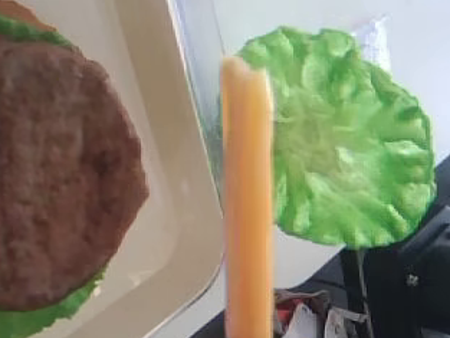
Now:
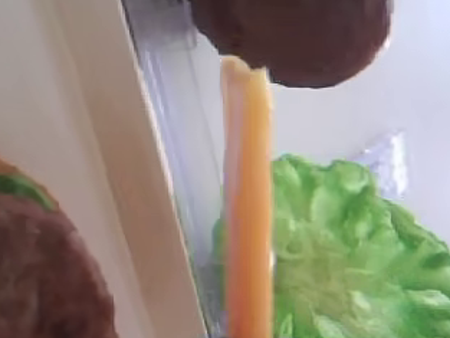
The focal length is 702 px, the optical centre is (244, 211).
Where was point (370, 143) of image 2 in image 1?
[356, 25]
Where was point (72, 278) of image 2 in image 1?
[108, 118]
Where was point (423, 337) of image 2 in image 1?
[397, 184]
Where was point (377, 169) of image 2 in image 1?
[363, 49]
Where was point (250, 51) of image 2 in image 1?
out of view
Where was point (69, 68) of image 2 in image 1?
out of view
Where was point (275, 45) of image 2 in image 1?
out of view
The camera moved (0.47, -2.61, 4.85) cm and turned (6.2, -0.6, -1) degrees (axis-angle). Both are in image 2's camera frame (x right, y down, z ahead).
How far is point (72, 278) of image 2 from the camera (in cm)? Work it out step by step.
In image 1: (108, 118)
Lens distortion: small
Corrected for the turn = (108, 118) rotated by (-6.2, 0.6, 1) degrees = (118, 192)
Disparity in y = 192 − 278 = -86 px
Pixels from centre = 192 − 211 = -19 px
Depth = (focal length × move down − pixels from centre × move ahead) / disparity = (702 × (-2.61) − (-19) × 4.85) / (-86) = (-1832.22 − (-92.15)) / (-86) = -1740.07 / (-86) = 20.2 cm
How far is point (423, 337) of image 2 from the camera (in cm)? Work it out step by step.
In image 1: (397, 184)
Lens distortion: small
Corrected for the turn = (397, 184) rotated by (-6.2, 0.6, 1) degrees = (405, 263)
Disparity in y = 263 − 337 = -74 px
Pixels from centre = 263 − 211 = 52 px
Depth = (focal length × move down − pixels from centre × move ahead) / disparity = (702 × (-2.61) − 52 × 4.85) / (-74) = (-1832.22 − 252.2) / (-74) = -2084.42 / (-74) = 28.2 cm
